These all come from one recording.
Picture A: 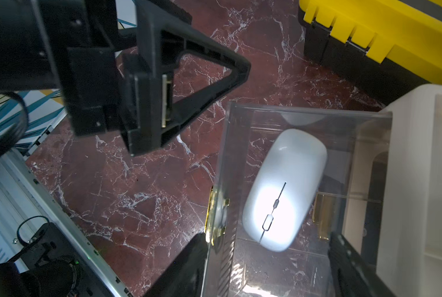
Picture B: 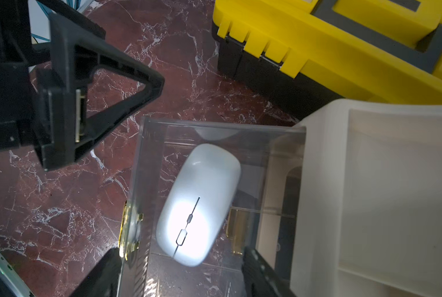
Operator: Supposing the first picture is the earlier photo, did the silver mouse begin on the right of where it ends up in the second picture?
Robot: Yes.
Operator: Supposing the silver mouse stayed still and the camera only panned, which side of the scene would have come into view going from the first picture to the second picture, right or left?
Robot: Right.
